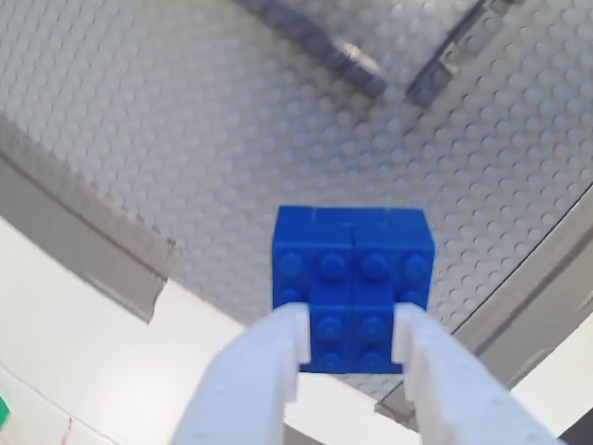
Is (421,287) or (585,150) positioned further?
(585,150)

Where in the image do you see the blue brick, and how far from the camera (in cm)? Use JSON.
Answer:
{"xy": [352, 262], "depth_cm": 12.0}

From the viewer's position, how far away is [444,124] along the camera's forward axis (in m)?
0.204

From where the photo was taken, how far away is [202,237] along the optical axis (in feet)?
0.776

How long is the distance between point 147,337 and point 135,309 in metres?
0.016

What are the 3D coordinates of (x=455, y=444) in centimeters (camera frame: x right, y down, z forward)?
(2.1, 3.1, 7.3)

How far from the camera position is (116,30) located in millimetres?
200

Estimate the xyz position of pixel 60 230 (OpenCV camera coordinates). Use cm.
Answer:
(-11.1, 0.5, 24.9)

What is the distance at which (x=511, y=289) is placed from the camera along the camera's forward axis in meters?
0.231

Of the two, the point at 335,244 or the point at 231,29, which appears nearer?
the point at 335,244

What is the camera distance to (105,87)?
0.697 feet

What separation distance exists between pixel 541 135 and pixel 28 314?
26.5cm

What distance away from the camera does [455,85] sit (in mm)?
195

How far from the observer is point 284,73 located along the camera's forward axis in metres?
0.201

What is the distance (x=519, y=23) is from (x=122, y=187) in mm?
167

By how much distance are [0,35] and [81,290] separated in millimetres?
130

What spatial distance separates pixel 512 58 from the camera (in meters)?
0.188

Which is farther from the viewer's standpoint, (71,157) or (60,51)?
(71,157)
